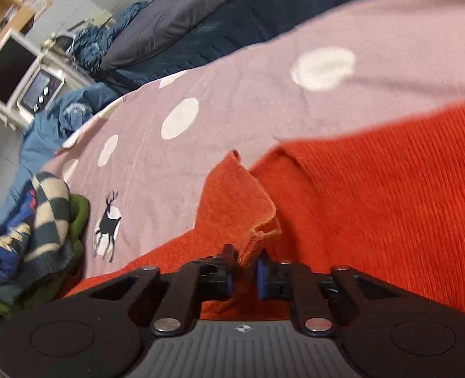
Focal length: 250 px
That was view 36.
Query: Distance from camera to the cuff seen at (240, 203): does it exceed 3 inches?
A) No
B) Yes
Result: B
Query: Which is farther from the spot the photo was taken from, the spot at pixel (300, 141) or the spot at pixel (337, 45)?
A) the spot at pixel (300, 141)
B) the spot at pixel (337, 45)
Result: B
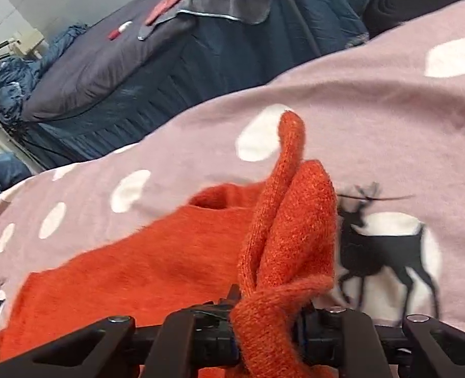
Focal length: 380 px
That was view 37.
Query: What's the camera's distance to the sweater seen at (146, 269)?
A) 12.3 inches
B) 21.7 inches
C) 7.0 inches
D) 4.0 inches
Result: A
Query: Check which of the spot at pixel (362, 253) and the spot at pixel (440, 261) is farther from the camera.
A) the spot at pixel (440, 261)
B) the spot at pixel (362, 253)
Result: B
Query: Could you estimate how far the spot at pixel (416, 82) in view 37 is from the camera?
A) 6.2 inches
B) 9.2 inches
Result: B
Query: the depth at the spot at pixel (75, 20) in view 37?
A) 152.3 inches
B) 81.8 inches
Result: B
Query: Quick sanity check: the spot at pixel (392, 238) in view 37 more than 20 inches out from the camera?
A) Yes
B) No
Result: B
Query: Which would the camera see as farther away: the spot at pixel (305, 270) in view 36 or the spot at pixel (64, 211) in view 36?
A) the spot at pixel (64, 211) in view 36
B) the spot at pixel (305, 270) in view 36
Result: A
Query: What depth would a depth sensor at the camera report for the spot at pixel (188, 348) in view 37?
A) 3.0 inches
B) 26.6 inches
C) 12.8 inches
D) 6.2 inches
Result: A
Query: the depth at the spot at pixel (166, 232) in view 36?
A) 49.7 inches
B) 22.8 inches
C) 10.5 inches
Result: C
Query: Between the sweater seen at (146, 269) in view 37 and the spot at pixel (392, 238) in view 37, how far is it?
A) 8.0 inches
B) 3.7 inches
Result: A
